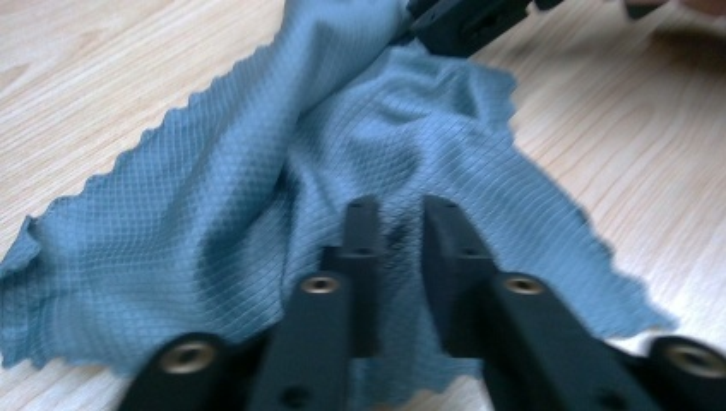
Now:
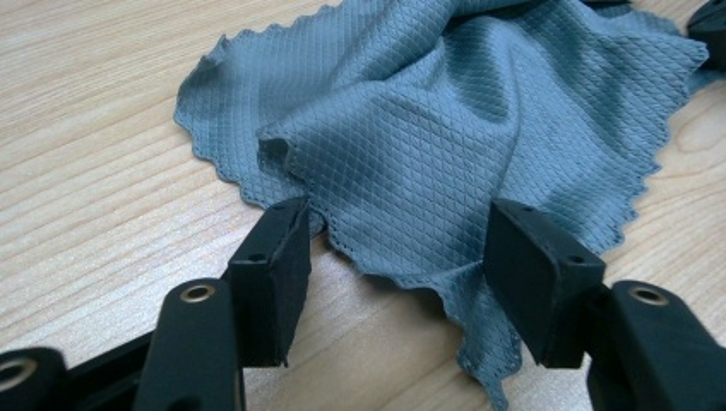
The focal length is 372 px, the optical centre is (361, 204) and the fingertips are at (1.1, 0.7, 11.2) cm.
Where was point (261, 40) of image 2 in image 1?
[81, 203]
